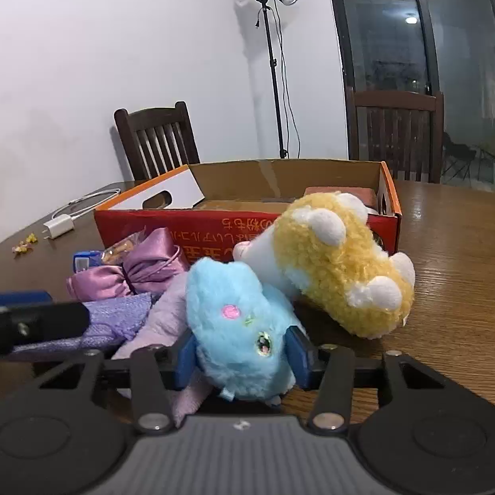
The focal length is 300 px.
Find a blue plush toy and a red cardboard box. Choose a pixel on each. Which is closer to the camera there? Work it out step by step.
Blue plush toy: pixel (238, 319), depth ≈ 13.0 cm
Red cardboard box: pixel (196, 212), depth ≈ 26.4 cm
Comparison: 13.0 < 26.4
Closer to the camera: blue plush toy
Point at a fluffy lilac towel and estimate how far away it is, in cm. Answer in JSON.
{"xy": [165, 324], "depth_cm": 16.9}
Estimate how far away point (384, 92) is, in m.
0.916
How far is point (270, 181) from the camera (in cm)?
45.7
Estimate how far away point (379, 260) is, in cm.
16.3
